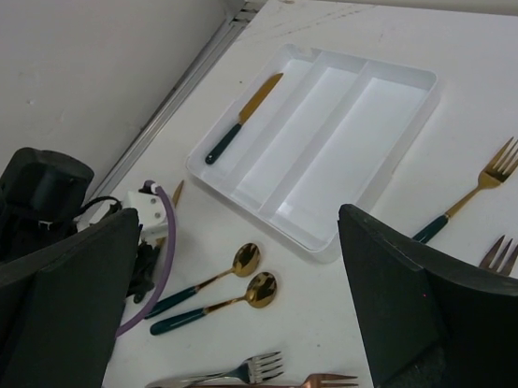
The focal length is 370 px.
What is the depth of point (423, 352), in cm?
7.6
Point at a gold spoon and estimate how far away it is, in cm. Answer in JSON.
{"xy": [261, 292], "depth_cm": 42.9}
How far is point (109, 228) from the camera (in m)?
0.119
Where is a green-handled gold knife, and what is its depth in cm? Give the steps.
Pixel: (263, 93)
Edge pixels: (206, 163), (277, 73)
Size in pixels = √((277 − 206)² + (163 − 73)²) = 115 px
Real size ≈ 19.2 cm
Distance = focal length × real size / size in pixels = 370 × 19.2 / 115 = 61.8 cm
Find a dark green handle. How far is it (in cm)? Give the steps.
Pixel: (225, 140)
Edge pixels: (207, 163), (240, 125)
Size in pixels = √((240 − 207)² + (163 − 125)²) = 50 px
Real size ≈ 8.0 cm
Distance = focal length × real size / size in pixels = 370 × 8.0 / 50 = 59.2 cm
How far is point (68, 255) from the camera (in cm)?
9.4
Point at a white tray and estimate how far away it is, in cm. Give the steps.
Pixel: (323, 144)
Edge pixels: (256, 217), (363, 59)
Size in pixels = √((363 − 256)² + (217 − 59)²) = 191 px
Real size ≈ 27.0 cm
Distance = focal length × real size / size in pixels = 370 × 27.0 / 191 = 52.3 cm
